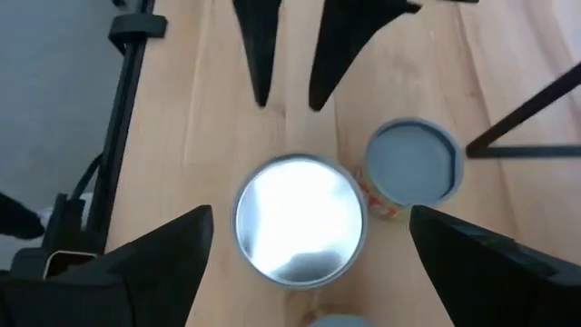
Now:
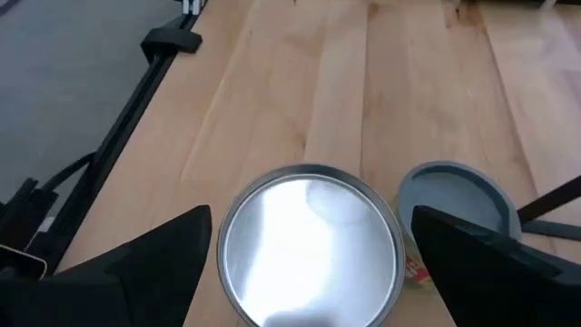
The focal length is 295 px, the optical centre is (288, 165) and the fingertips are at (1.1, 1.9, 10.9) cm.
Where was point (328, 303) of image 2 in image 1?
[318, 250]
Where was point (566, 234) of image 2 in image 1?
[512, 154]
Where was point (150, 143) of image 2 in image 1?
[147, 136]
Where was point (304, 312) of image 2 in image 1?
[302, 260]
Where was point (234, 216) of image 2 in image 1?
[239, 201]
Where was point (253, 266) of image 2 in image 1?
[258, 236]
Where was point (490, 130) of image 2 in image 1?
[449, 69]
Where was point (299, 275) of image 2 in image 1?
[295, 237]
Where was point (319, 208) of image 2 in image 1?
[302, 187]
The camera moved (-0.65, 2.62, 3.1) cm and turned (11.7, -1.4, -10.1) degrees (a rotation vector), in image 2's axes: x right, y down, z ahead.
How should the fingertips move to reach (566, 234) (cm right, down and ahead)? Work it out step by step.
Match in image 1: (512, 154)
Lens distortion: small
With the camera's turn undone = (512, 154) rotated by (-11.7, 1.4, 10.1) degrees = (523, 257)
Disparity in x = 523 − 566 = -43 px
Pixels from centre = 523 − 288 = 235 px
Depth = (focal length × move right − pixels from centre × move ahead) ÷ disparity = (295 × (-0.65) − 235 × 3.1) ÷ (-43) = (-191.75 − 728.5) ÷ (-43) = -920.25 ÷ (-43) = 21.4 cm
Right of the camera ≈ 20.4 cm
Down from the camera ≈ 5.1 cm
From the fingertips = (right, down, depth) − fingertips = (20.4, 5.1, 21.4) − (1.1, 1.9, 10.9) = (19.3, 3.2, 10.5) cm
Between the fingers? no
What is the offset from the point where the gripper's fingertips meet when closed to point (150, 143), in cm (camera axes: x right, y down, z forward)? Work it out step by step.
Match in image 1: (147, 136)
Lens distortion: small
With the camera's turn undone = (147, 136) rotated by (-11.7, 1.4, 10.1) degrees = (159, 173)
Disparity in y = 173 − 143 = 30 px
Pixels from centre = 173 − 165 = 8 px
Depth = (focal length × move down − pixels from centre × move ahead) ÷ disparity = (295 × 2.62 − 8 × 3.1) ÷ 30 = (772.9 − 24.8) ÷ 30 = 748.1 ÷ 30 = 24.9 cm
Right of the camera ≈ -11.8 cm
Down from the camera ≈ -1.9 cm
From the fingertips = (right, down, depth) − fingertips = (-11.8, -1.9, 24.9) − (1.1, 1.9, 10.9) = (-12.9, -3.8, 14.0) cm
Between the fingers? no
